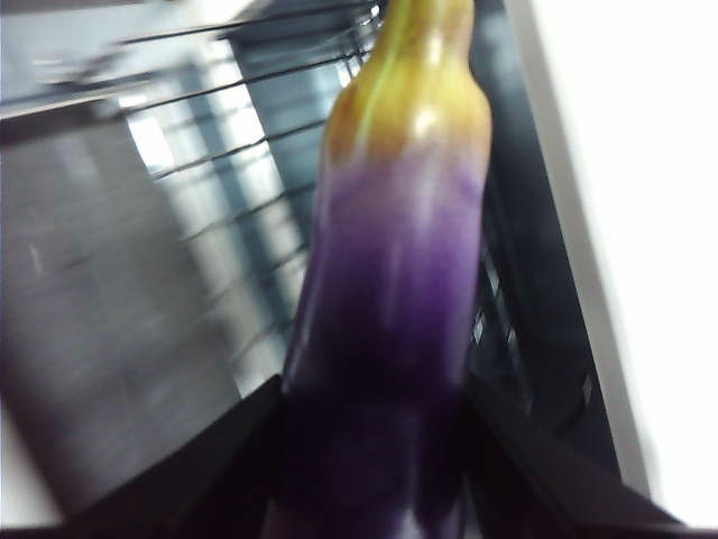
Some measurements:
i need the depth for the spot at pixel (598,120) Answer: Roughly 132 mm from the viewpoint.
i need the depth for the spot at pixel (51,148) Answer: Roughly 216 mm from the viewpoint.
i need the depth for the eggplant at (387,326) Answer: Roughly 91 mm from the viewpoint.
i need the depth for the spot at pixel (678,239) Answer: Roughly 149 mm from the viewpoint.
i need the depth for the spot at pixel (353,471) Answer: Roughly 92 mm from the viewpoint.
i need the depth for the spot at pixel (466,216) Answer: Roughly 95 mm from the viewpoint.
